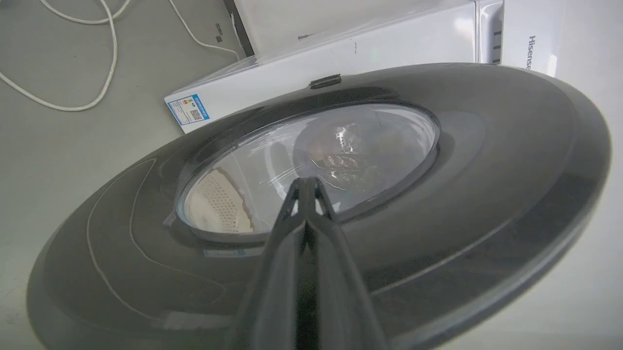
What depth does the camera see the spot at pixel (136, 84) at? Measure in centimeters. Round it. 58 cm
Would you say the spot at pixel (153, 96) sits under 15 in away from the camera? no
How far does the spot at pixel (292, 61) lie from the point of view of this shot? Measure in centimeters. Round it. 49 cm
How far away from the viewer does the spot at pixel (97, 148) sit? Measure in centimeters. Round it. 50 cm
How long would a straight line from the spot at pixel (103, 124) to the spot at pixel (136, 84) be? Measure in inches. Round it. 5 in
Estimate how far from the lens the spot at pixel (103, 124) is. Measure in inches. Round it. 20 in
